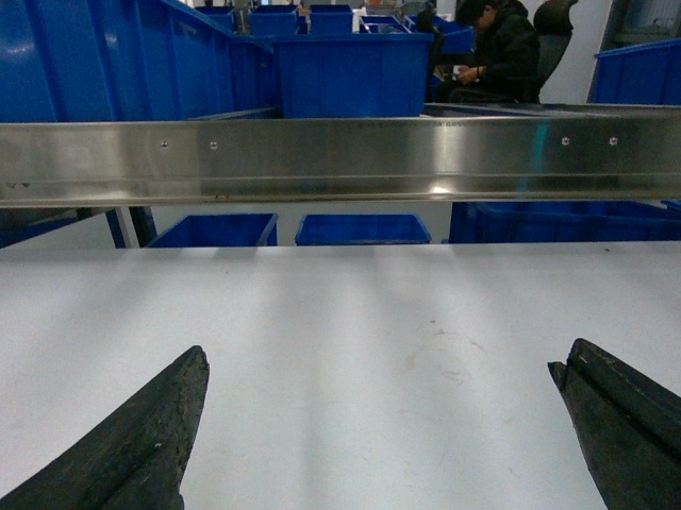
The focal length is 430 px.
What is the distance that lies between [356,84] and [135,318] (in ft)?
2.26

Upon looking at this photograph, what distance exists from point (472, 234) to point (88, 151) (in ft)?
2.46

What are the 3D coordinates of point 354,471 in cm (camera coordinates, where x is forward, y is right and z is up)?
(30.7, 0.3, -14.6)

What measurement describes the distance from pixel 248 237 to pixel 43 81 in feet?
3.42

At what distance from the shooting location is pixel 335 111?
94.5cm

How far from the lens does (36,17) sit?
0.45m

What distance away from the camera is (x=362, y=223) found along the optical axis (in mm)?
1521

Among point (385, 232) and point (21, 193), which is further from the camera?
point (385, 232)

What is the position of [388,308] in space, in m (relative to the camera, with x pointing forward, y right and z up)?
(0.478, 0.042, -0.047)

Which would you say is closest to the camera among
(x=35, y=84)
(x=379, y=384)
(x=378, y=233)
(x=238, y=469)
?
(x=238, y=469)

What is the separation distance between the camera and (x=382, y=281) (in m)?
0.53

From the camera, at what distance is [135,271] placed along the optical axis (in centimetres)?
55.1

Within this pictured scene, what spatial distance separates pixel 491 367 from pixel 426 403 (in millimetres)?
79

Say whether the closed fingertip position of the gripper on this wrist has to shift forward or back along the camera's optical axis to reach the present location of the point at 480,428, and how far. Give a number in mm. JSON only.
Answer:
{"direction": "forward", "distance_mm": 237}

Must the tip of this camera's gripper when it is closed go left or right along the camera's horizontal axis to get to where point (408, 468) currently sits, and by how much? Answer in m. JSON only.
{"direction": "right", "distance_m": 0.032}

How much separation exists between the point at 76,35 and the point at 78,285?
0.28 m

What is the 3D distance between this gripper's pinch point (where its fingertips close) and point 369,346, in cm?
32.7

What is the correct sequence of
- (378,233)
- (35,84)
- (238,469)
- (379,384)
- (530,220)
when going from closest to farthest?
(238,469), (379,384), (35,84), (530,220), (378,233)

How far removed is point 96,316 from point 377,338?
0.31 metres

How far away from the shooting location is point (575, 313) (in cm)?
46.9

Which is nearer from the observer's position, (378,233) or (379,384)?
(379,384)

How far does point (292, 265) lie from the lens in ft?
1.85

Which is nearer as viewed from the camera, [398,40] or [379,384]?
[379,384]

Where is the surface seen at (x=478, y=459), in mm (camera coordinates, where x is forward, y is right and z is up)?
(314, 92, -141)

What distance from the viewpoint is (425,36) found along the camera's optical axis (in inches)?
34.55

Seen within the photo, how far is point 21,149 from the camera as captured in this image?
18.98 inches

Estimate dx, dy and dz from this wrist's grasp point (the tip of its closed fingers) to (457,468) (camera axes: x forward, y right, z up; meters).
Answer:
(0.208, 0.067, -0.121)
